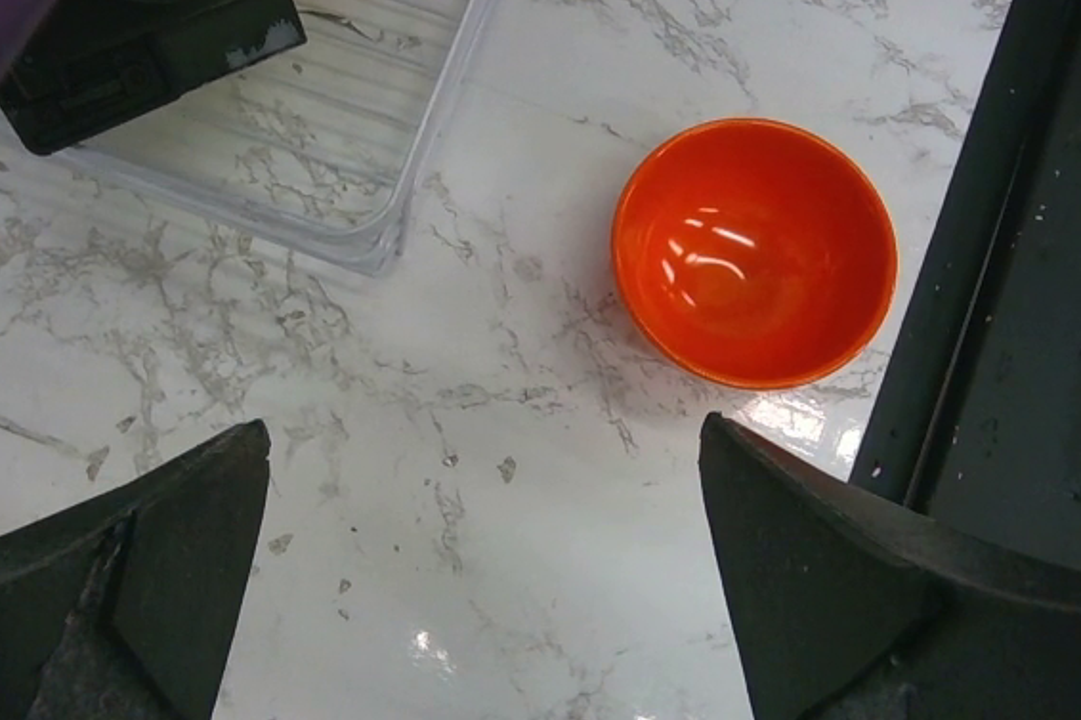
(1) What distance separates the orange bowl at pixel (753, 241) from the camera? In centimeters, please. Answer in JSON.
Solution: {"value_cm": 32.9}
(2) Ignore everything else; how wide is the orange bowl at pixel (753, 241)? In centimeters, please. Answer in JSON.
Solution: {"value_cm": 11.0}
